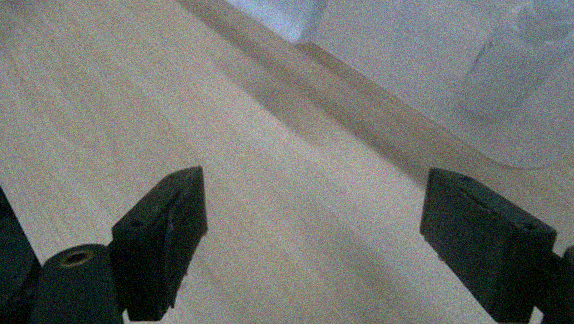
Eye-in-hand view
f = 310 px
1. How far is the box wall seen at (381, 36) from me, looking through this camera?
20.2 cm.
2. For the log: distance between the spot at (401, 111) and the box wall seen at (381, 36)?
5.8 cm.
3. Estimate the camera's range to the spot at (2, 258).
25.8 cm.
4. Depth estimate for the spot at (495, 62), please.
13.8 cm.
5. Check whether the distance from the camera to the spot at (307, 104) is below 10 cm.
No.
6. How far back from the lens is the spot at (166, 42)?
22.6 cm.
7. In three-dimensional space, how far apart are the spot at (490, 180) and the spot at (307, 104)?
10.7 cm.
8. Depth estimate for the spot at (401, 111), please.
18.0 cm.
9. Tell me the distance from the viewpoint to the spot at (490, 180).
15.9 cm.
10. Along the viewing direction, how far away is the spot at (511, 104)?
15.7 cm.
